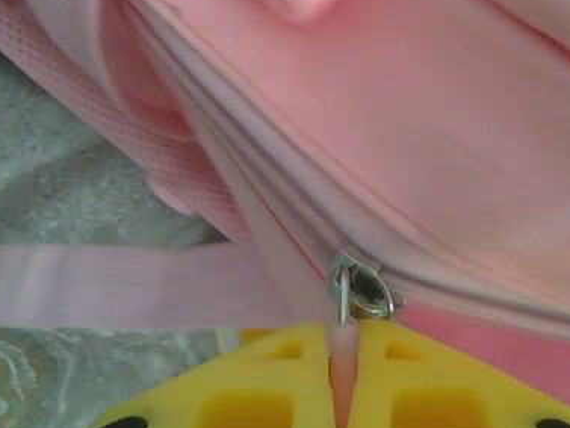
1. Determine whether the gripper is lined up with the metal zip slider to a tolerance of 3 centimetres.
Yes
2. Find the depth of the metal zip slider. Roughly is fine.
Approximately 9 centimetres
